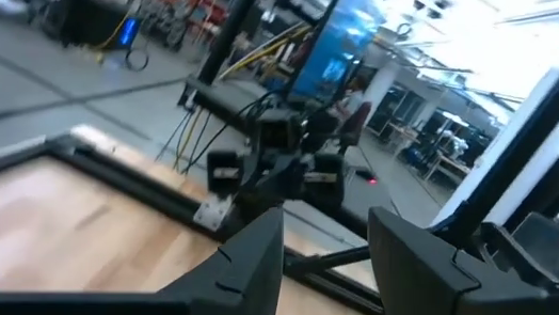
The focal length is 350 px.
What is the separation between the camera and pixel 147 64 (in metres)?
4.936

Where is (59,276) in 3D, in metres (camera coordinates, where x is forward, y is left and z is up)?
(0.438, 0.272, -0.147)

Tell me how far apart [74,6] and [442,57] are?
15.537ft

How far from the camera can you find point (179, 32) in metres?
5.410

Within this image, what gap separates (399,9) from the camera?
4.880 metres

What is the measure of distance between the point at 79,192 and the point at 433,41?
5.260 metres

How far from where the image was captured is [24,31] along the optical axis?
3.718m

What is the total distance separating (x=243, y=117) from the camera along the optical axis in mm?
1035

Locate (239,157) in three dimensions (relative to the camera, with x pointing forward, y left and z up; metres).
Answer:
(0.487, 0.055, 0.000)

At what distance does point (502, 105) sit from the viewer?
188.53 inches

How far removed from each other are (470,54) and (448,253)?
558.9cm

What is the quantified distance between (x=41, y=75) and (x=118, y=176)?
303.5 cm

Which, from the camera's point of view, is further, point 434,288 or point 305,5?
point 305,5

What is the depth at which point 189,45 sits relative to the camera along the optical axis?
216.80 inches

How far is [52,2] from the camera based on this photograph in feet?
13.165

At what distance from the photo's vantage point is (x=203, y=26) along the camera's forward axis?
538.5 cm

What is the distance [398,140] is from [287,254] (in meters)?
4.997

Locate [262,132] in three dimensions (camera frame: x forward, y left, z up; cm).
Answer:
(49.1, 2.3, 3.5)

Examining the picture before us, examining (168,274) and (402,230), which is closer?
(402,230)

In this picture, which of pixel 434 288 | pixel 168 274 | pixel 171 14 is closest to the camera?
pixel 434 288

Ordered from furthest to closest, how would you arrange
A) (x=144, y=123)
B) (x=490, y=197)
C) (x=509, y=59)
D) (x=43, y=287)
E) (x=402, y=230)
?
(x=509, y=59) > (x=144, y=123) > (x=490, y=197) > (x=43, y=287) > (x=402, y=230)

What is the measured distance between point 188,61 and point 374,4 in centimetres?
517.0

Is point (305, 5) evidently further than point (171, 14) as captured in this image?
No
